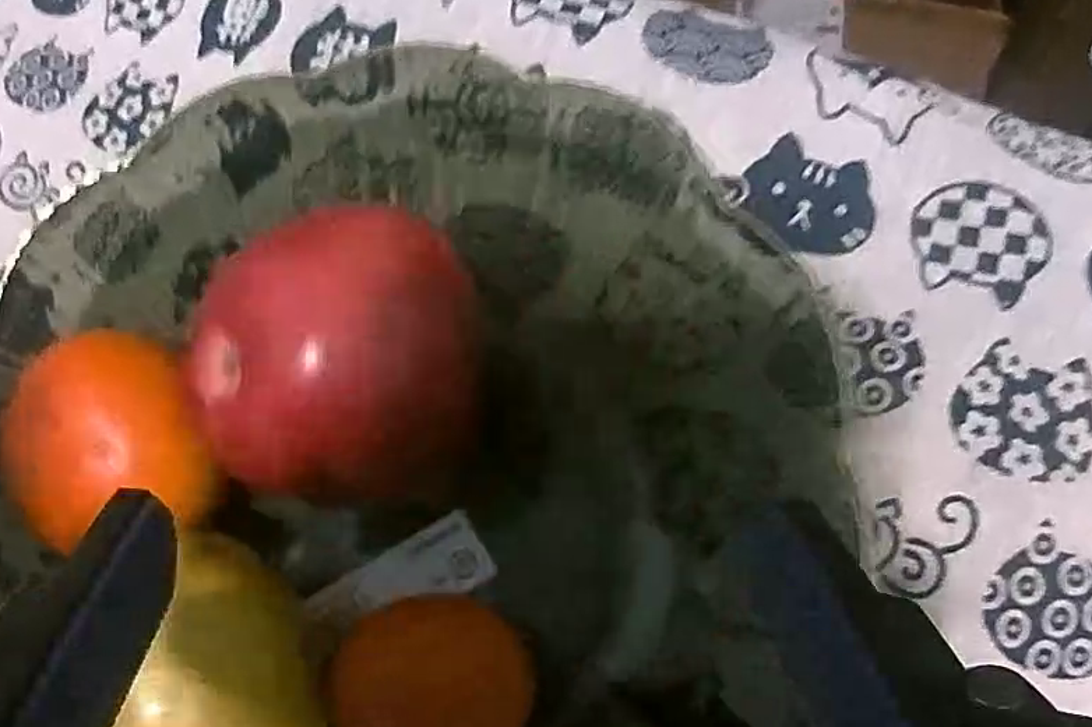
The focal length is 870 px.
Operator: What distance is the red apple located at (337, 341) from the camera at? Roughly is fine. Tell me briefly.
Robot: 7 inches from the camera.
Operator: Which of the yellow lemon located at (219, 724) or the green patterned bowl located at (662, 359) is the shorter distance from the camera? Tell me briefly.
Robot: Looks like the yellow lemon.
